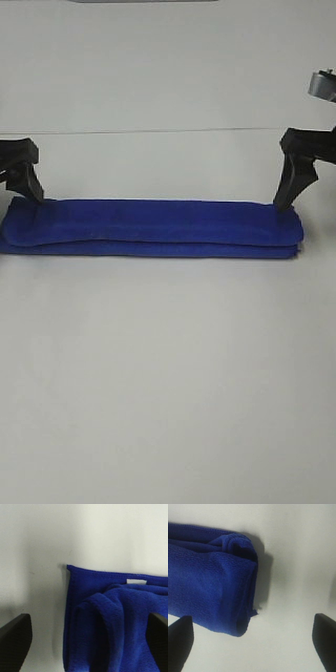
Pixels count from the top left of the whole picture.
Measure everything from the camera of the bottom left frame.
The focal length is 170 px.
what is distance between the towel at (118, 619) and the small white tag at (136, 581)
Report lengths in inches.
2.5 inches
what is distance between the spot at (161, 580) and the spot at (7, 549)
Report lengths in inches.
6.1 inches
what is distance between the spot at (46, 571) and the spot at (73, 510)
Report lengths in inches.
2.4 inches
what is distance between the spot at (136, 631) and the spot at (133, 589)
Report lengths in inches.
1.5 inches
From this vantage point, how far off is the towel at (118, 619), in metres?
0.129 metres
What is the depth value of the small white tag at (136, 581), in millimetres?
177 millimetres
